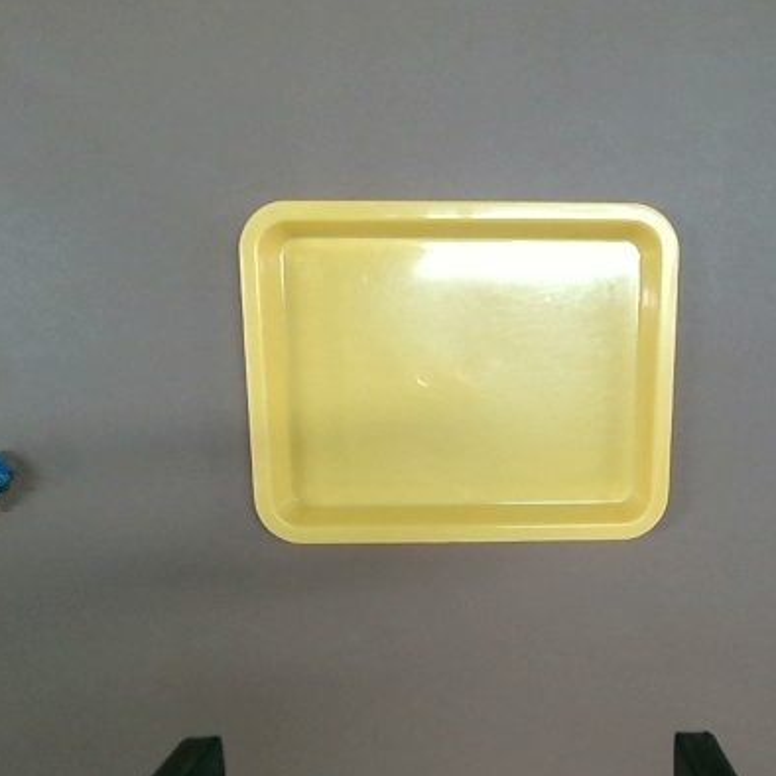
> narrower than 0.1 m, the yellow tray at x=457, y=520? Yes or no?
No.
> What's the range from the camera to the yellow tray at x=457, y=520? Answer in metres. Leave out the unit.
0.624
